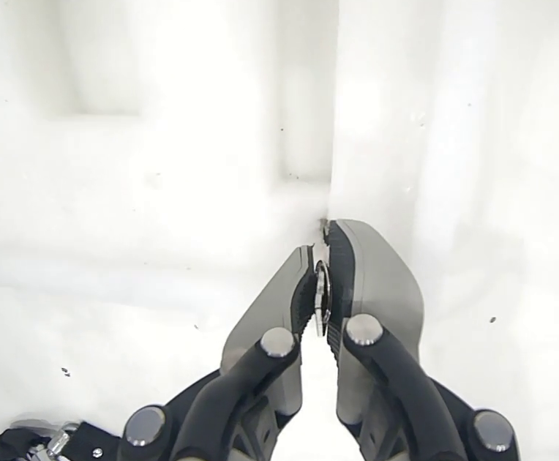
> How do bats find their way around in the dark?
Many bats use echolocation, making high-pitched calls and listening for the echoes.
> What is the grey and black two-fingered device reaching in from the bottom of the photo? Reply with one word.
Gripper
> In terms of depth, which comes first from the camera: the spot at (322, 293) or the spot at pixel (151, 417)?
The spot at pixel (151, 417)
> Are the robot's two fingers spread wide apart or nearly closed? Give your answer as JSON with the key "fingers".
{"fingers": "nearly closed"}
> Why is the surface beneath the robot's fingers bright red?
It isn't red; it's white.
